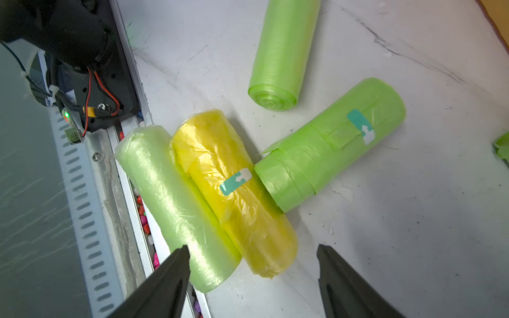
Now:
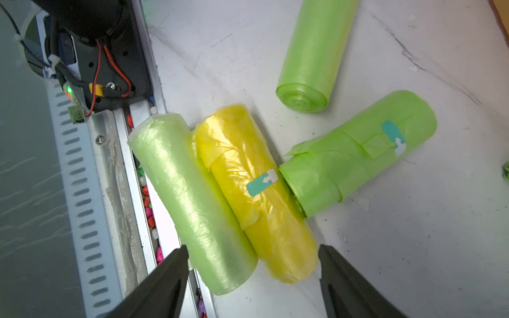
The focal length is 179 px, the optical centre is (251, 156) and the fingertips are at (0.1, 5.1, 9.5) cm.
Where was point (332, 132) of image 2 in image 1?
[302, 127]
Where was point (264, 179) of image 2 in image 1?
[237, 178]
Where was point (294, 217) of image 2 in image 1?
[267, 212]
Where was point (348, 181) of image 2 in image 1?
[319, 173]
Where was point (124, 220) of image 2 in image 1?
[122, 229]
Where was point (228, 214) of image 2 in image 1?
[208, 214]
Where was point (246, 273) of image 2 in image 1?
[229, 270]
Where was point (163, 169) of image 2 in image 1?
[145, 177]
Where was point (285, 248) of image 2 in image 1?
[260, 242]
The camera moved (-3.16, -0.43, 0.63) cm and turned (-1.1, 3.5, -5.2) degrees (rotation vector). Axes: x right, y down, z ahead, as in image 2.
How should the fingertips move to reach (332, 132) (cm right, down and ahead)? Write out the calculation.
Match in image 1: (302, 127)
Lens distortion: small
Corrected for the turn = (302, 127) rotated by (1.1, -3.5, 5.2) degrees = (293, 128)
Shift in x = 293 − 332 = -39 px
Pixels from centre = 293 − 251 = 42 px
Depth = (focal length × move right − pixels from centre × move ahead) ÷ shift = (179 × (-3.16) − 42 × 0.63) ÷ (-39) = (-565.64 − 26.46) ÷ (-39) = -592.1 ÷ (-39) = 15.2 cm
Right of the camera = (x − centre x) × depth ÷ focal length = (332 − 251) × 15.2 ÷ 179 = 6.9 cm
Down from the camera = (y − centre y) × depth ÷ focal length = (132 − 156) × 15.2 ÷ 179 = -2.0 cm
Offset = (right, down, depth) − fingertips = (6.9, -2.0, 15.2) − (0.1, 5.1, 9.5) = (6.8, -7.1, 5.7) cm
Would the fingertips close on that exact spot? no
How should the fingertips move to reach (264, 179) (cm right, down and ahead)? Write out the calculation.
Match in image 1: (237, 178)
Lens distortion: small
Corrected for the turn = (237, 178) rotated by (1.1, -3.5, 5.2) degrees = (224, 173)
Shift in x = 224 − 264 = -40 px
Pixels from centre = 224 − 251 = -27 px
Depth = (focal length × move right − pixels from centre × move ahead) ÷ shift = (179 × (-3.16) − (-27) × 0.63) ÷ (-40) = (-565.64 − (-17.01)) ÷ (-40) = -548.63 ÷ (-40) = 13.7 cm
Right of the camera ≈ 1.0 cm
Down from the camera ≈ 1.6 cm
Offset = (right, down, depth) − fingertips = (1.0, 1.6, 13.7) − (0.1, 5.1, 9.5) = (0.9, -3.5, 4.2) cm
Would the fingertips close on that exact spot? no
